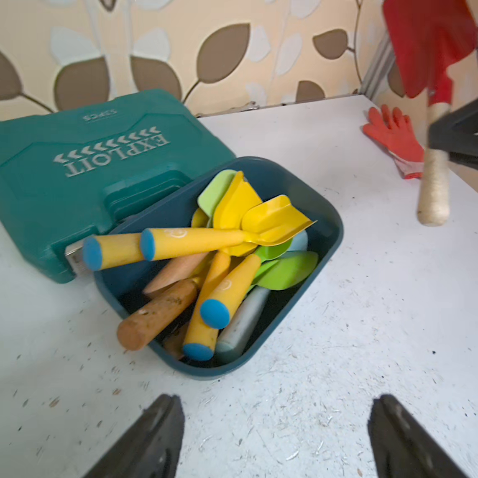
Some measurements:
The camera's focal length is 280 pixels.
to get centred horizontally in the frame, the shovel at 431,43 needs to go left.
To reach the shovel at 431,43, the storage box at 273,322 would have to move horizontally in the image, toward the right.
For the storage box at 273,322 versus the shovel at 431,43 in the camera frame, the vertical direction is down.
